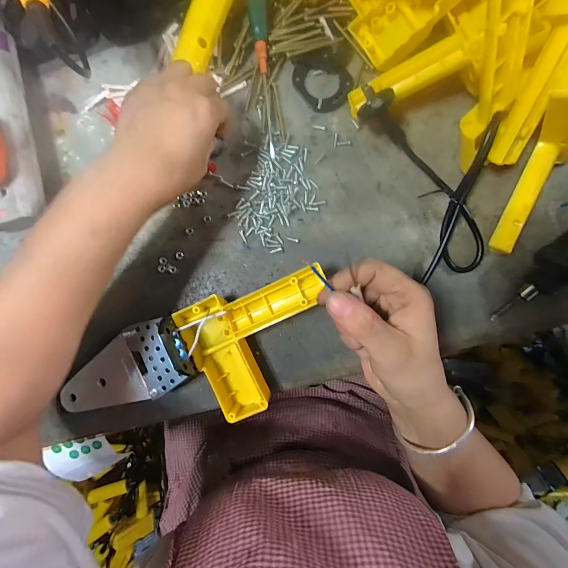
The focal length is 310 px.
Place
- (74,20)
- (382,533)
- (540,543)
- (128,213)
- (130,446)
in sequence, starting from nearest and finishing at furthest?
(128,213)
(382,533)
(540,543)
(74,20)
(130,446)

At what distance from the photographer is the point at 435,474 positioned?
28.5 cm

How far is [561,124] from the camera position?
24.1 cm

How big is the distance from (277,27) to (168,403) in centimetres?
38.6

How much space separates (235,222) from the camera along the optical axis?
0.310 metres

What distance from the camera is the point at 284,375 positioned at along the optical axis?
12.51 inches

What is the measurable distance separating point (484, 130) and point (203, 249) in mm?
269

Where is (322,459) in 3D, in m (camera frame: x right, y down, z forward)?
(0.045, 0.205, 0.365)

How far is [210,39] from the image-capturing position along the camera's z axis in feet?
0.936

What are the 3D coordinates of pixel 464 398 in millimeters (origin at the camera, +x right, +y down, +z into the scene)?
(157, 100, 271)

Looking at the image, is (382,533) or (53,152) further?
(53,152)

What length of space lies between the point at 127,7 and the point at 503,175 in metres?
0.398

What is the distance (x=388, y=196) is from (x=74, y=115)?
32.4cm

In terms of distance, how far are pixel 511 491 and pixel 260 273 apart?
31.1 cm

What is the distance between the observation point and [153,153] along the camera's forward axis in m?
0.214

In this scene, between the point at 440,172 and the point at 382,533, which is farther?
the point at 440,172

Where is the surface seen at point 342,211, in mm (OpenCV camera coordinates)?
(58, -73, 313)

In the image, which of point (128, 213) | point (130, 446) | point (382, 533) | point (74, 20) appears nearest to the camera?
point (128, 213)

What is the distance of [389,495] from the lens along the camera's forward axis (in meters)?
0.265

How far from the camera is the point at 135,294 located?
0.311 meters

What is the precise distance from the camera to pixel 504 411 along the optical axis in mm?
942

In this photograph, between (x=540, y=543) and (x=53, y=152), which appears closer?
(x=540, y=543)

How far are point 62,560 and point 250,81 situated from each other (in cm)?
39.4
